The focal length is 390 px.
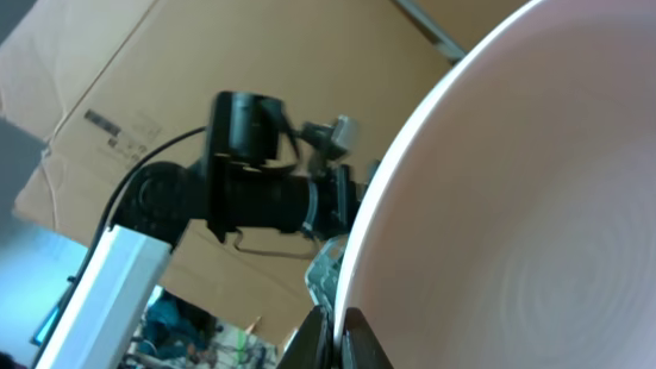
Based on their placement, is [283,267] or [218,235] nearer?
[218,235]

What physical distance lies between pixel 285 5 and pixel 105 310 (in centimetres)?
64.8

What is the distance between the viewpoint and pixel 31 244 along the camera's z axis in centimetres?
254.0

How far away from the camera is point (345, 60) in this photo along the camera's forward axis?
83.4 cm

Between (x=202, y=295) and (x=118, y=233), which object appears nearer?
(x=118, y=233)

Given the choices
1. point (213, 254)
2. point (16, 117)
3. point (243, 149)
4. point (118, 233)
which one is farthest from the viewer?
point (213, 254)

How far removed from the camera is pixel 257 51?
78.2 centimetres

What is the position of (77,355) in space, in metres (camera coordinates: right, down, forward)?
(-0.208, 0.142, 0.321)

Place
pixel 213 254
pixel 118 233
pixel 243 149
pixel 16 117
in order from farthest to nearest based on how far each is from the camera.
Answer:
pixel 213 254 → pixel 16 117 → pixel 243 149 → pixel 118 233

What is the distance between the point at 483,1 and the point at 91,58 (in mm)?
671

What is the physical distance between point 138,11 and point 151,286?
586mm

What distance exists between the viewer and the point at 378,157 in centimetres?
91.5

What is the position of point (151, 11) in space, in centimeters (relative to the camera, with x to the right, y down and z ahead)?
(-32.6, -32.1, 71.7)

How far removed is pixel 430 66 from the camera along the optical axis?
0.90 metres

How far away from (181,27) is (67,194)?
39.1 centimetres

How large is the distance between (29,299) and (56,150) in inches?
99.34

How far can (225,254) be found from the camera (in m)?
0.88

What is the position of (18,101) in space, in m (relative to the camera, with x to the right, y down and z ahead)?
(-0.550, -0.147, 0.691)

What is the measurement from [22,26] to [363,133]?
2.182 feet

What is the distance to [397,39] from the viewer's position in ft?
2.79

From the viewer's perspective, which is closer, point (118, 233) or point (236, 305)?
point (118, 233)

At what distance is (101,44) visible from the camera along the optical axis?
0.71 metres

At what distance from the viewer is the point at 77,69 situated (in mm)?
707
